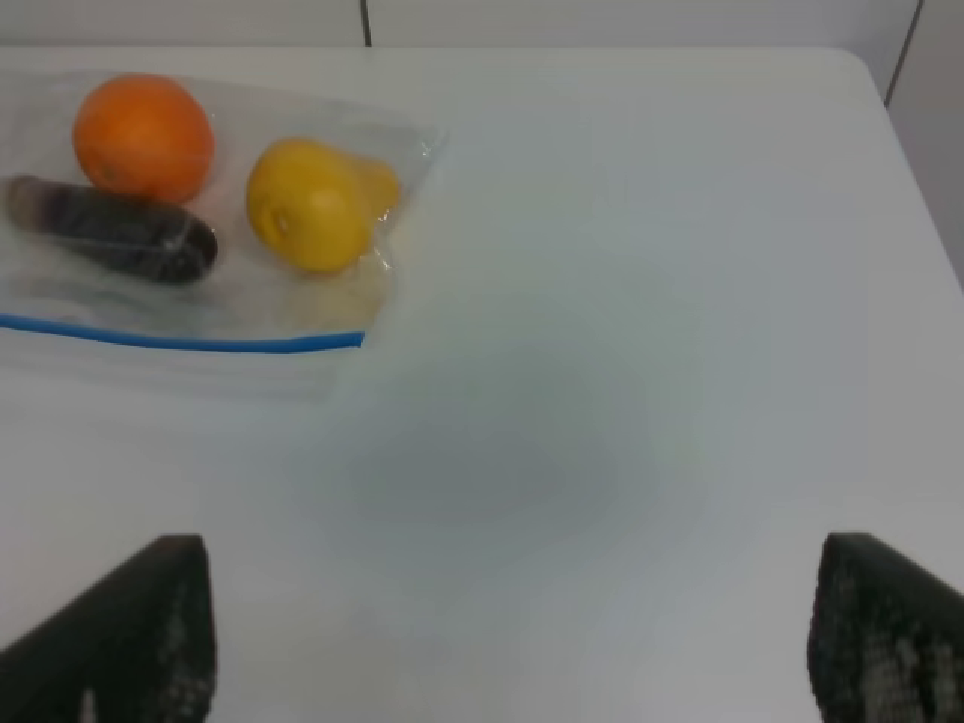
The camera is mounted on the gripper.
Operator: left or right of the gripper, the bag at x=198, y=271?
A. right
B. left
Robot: B
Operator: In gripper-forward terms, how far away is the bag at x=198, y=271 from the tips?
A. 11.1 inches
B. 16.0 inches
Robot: B
